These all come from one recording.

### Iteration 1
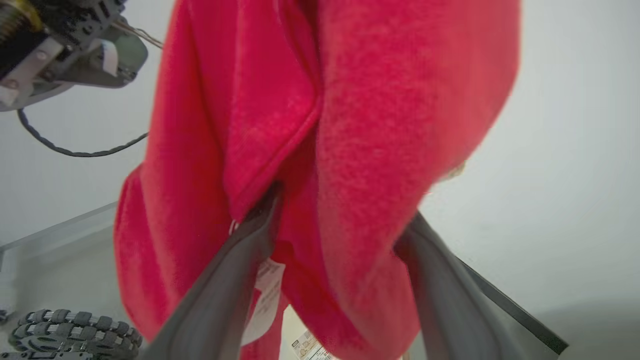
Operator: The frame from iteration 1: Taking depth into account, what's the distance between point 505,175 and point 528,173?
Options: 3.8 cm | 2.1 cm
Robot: 3.8 cm
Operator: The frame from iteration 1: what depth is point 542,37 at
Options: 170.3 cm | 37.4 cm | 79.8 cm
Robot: 37.4 cm

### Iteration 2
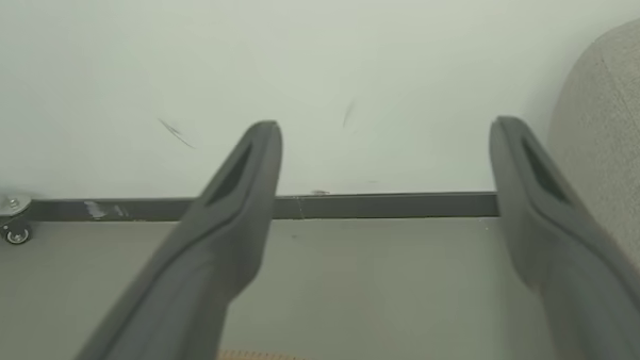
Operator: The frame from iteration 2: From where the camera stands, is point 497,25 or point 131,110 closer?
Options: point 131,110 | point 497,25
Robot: point 497,25

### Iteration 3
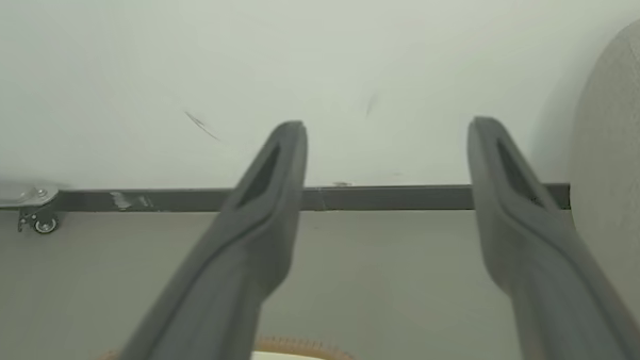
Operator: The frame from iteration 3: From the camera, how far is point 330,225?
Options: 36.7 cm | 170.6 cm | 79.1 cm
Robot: 79.1 cm
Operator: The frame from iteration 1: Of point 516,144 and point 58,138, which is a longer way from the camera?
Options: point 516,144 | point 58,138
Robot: point 58,138
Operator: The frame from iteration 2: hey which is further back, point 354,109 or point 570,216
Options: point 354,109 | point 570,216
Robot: point 354,109
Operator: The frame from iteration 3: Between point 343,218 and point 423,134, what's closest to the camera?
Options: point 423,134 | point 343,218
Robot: point 423,134
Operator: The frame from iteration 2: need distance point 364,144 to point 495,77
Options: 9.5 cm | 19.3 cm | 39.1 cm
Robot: 19.3 cm
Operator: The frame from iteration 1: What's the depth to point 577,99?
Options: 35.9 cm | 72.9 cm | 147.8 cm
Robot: 35.9 cm
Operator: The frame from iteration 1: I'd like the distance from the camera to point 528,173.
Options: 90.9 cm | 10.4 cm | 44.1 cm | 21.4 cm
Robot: 44.1 cm
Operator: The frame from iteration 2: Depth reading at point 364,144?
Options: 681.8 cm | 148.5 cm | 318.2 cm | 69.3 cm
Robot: 69.3 cm
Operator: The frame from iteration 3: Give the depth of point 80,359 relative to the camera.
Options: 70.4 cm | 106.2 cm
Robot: 70.4 cm
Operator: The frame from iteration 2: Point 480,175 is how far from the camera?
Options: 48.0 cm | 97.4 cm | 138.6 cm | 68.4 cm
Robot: 68.4 cm
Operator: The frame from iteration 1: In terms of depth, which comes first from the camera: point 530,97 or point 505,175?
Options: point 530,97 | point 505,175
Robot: point 530,97
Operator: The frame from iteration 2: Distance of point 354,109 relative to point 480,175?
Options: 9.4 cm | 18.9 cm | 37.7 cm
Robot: 18.9 cm
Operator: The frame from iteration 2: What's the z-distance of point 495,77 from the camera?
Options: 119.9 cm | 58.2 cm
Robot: 58.2 cm
